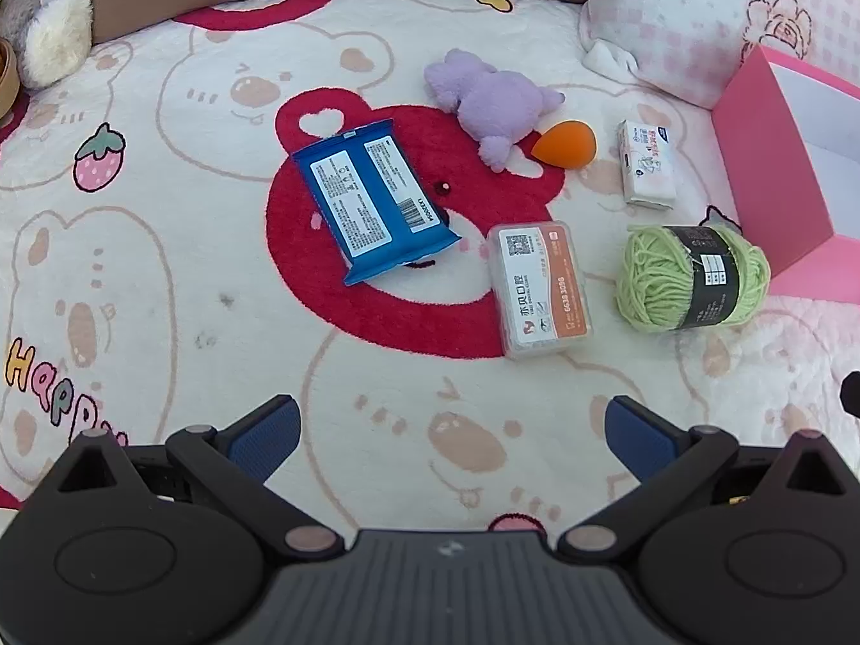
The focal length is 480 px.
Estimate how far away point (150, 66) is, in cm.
39.4
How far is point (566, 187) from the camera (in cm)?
38.2
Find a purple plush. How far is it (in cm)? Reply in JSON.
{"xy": [495, 105], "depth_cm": 36.0}
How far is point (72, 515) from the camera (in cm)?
5.2
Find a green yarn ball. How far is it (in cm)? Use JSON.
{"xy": [693, 276], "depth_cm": 28.2}
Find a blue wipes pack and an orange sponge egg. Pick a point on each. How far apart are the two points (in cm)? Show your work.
Blue wipes pack: at (374, 198), depth ≈ 33.7 cm
Orange sponge egg: at (565, 144), depth ≈ 36.9 cm
Difference in the image plane ≈ 15.8 cm
Depth difference = 36.9 − 33.7 = 3.2 cm
Total distance = √(difference in the image plane² + depth difference²) = √(15.8² + 3.2²) = 16.1 cm
